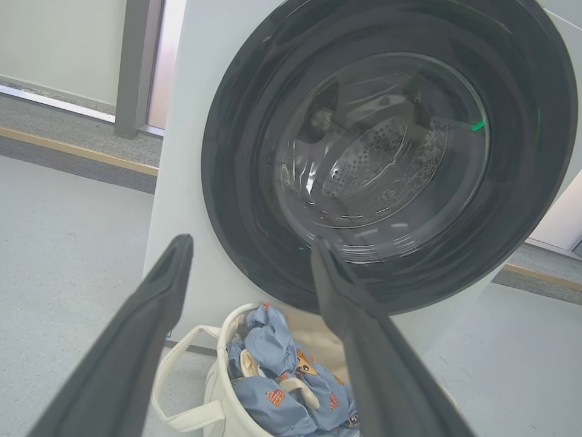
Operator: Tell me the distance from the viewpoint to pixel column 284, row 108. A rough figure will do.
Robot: approximately 38cm
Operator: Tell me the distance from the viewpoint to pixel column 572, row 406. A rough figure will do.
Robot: approximately 90cm
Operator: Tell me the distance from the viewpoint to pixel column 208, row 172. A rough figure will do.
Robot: approximately 38cm
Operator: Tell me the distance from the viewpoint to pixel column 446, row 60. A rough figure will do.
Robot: approximately 38cm
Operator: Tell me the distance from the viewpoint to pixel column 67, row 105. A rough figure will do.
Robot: approximately 105cm
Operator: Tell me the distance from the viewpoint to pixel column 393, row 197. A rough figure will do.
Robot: approximately 50cm
